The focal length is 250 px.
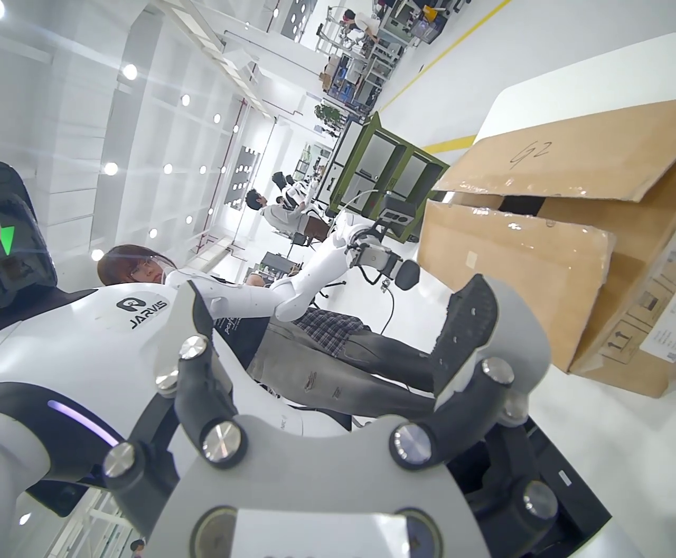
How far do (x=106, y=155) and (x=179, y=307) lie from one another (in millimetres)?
5129

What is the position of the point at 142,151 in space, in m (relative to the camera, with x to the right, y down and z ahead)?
(-3.103, -1.997, 4.128)

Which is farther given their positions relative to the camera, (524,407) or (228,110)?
(228,110)

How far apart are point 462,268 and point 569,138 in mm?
189

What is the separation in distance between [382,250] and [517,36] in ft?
8.112

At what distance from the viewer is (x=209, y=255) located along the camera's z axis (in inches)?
238.84

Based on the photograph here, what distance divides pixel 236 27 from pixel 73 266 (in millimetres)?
5047

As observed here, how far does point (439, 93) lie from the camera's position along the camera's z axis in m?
2.711

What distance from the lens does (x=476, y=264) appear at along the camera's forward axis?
0.326 metres

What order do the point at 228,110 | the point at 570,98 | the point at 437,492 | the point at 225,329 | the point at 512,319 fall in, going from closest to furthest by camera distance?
the point at 437,492 < the point at 512,319 < the point at 570,98 < the point at 225,329 < the point at 228,110

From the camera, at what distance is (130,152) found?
394.0 centimetres

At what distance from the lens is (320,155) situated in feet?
19.116

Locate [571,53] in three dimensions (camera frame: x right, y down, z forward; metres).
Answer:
(1.349, -1.190, 1.184)

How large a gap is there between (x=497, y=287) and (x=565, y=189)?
25.4 centimetres

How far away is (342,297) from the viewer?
335.2cm

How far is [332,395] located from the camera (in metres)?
0.938

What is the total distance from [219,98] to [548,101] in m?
6.471

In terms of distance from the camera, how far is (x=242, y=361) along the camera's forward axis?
90.0 centimetres

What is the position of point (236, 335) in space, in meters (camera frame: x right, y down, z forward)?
(-0.327, 0.234, 0.908)

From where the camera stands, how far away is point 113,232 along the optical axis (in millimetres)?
4183

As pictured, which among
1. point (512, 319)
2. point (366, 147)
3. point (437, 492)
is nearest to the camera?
point (437, 492)

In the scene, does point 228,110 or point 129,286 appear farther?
point 228,110

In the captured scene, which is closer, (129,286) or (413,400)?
(129,286)
